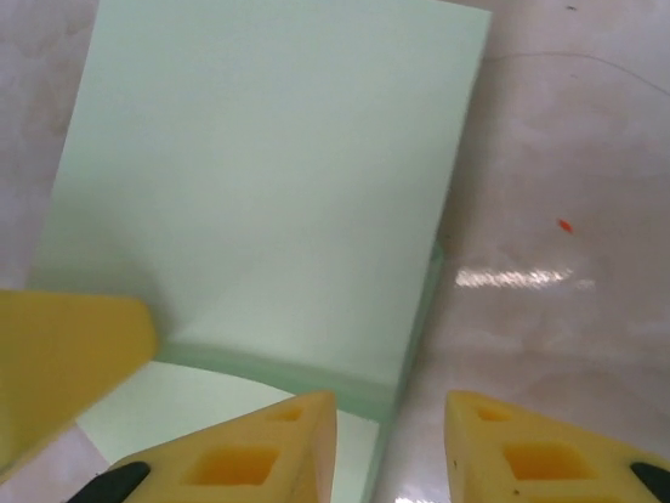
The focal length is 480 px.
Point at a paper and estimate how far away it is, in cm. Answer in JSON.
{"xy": [255, 173], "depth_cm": 11.9}
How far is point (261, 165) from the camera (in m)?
0.12
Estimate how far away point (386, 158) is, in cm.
11.7
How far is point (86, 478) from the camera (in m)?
0.19
